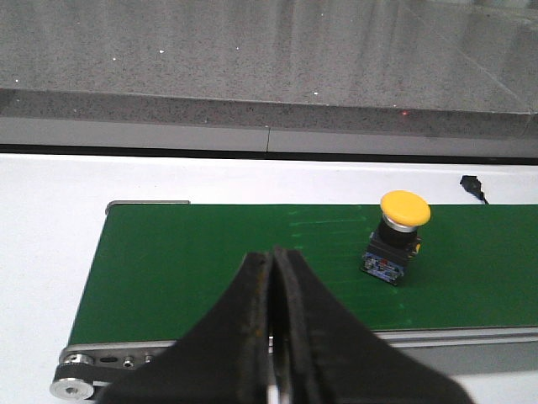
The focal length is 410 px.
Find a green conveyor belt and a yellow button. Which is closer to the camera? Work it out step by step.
Green conveyor belt: pixel (166, 260), depth: about 35.7 cm
Yellow button: pixel (402, 206), depth: about 32.3 cm
Comparison: 32.3 < 35.7
Answer: yellow button
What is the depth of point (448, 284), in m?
0.361
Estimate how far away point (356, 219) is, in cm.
42.1
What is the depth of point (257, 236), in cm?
38.9
